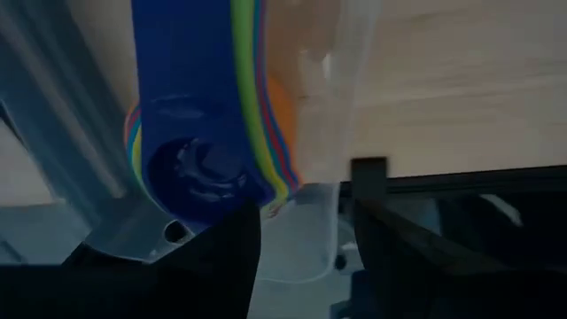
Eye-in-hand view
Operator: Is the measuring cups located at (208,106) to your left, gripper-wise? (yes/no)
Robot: yes
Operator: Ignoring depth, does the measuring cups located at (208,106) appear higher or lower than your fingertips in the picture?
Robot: higher
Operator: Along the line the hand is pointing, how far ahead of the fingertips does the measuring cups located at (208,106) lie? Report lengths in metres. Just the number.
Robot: 0.011
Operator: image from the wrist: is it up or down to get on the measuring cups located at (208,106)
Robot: up
